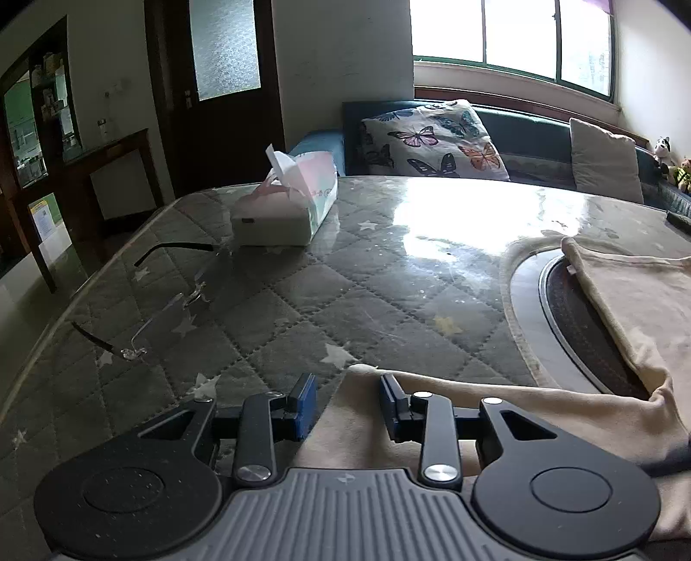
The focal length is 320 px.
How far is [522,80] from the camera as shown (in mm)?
1805

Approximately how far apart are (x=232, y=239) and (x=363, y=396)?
0.26 metres

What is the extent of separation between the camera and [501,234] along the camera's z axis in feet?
1.08

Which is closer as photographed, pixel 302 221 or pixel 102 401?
pixel 102 401

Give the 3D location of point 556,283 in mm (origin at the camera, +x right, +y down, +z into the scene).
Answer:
(199, -20, 261)

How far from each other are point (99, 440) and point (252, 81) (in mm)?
2292

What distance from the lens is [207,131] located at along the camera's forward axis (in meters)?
1.84

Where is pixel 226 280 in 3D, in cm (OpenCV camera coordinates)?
(-11.1, -2.2, 27.9)

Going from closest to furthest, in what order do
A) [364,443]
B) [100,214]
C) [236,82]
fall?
[364,443]
[236,82]
[100,214]

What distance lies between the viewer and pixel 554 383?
17.7 centimetres

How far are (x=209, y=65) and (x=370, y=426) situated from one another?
2.50 m

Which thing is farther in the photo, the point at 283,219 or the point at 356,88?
the point at 356,88

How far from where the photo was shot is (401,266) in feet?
0.93

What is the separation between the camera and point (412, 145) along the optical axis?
129.2 centimetres

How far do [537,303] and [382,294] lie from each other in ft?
0.44

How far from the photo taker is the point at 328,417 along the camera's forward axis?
0.15 m

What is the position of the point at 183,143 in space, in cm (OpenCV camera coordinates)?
(-116.0, -113.7, 185.2)

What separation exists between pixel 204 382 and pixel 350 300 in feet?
0.41

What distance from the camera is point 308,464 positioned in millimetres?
129

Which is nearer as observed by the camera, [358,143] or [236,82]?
[358,143]

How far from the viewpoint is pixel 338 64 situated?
1.44 meters

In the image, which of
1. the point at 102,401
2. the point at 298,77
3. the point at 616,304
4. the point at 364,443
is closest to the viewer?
the point at 364,443

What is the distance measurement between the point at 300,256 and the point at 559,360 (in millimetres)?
242
